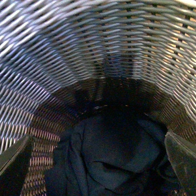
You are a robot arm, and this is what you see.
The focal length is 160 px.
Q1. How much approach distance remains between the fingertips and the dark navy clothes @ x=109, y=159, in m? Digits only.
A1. 0.126

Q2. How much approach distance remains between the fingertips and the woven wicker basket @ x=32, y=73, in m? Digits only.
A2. 0.183

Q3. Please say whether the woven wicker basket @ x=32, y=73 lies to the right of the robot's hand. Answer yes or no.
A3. no

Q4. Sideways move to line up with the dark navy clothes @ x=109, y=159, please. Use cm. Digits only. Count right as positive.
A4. 4.4

